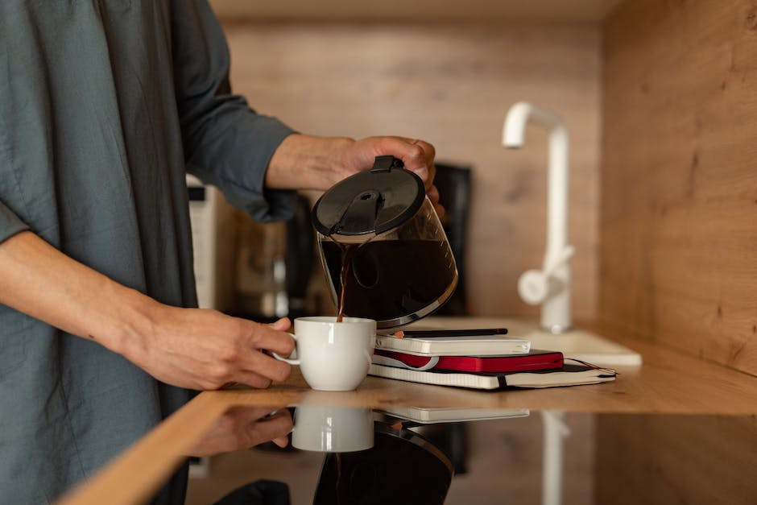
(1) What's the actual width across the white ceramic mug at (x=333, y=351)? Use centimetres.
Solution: 9.5
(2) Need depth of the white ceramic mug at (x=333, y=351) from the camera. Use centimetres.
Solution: 111.0
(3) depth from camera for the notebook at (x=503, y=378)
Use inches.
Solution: 45.3
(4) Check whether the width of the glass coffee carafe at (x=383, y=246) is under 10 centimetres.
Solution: No.
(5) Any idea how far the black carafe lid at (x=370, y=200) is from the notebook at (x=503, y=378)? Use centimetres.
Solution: 21.5
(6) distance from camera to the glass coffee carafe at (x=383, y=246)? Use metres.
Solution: 1.167
